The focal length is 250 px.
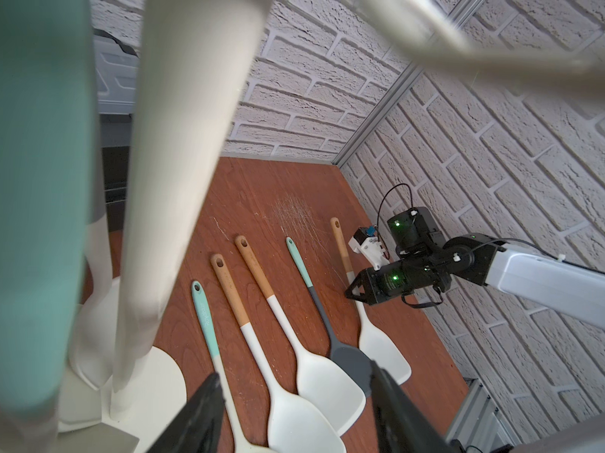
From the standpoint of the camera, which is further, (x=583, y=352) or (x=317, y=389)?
(x=583, y=352)

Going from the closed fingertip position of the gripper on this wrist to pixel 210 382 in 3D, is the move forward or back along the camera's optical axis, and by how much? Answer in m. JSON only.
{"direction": "back", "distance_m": 0.018}

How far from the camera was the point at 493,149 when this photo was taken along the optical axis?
59.1cm

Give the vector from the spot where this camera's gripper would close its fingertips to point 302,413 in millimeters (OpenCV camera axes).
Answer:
(1, 207, 277)

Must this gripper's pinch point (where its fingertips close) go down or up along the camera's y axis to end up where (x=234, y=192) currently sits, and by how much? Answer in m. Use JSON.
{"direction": "up", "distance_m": 0.121}

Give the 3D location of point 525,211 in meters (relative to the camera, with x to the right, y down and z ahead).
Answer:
(0.486, -0.031, 0.562)

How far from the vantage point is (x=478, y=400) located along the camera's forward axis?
0.630 meters

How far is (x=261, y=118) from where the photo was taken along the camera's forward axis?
607 mm

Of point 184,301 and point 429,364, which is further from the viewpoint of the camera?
point 429,364

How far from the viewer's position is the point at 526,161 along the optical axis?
551 millimetres

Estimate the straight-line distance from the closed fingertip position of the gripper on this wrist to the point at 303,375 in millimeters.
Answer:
360

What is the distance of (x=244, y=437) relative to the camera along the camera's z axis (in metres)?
0.326

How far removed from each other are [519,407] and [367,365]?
45.0 centimetres

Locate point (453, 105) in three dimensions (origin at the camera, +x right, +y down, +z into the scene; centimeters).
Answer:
(37.3, -27.9, 64.3)

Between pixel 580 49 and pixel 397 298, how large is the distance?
581mm

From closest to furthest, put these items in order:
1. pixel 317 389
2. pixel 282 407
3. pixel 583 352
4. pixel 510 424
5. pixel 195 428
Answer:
pixel 195 428 → pixel 282 407 → pixel 317 389 → pixel 583 352 → pixel 510 424

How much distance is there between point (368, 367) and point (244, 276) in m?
0.289

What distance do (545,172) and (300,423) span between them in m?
0.651

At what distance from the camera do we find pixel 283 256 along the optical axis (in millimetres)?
532

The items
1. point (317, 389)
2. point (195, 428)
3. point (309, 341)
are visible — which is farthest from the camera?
point (309, 341)

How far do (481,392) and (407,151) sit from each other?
0.632 meters

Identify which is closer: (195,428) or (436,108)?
(195,428)

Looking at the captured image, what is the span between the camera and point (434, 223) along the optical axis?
46.5 cm

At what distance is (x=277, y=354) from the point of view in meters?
0.414

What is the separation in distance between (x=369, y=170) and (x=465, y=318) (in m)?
0.478

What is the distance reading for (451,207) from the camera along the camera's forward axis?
668 mm

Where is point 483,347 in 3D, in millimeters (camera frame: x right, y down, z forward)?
(466, 293, 650)
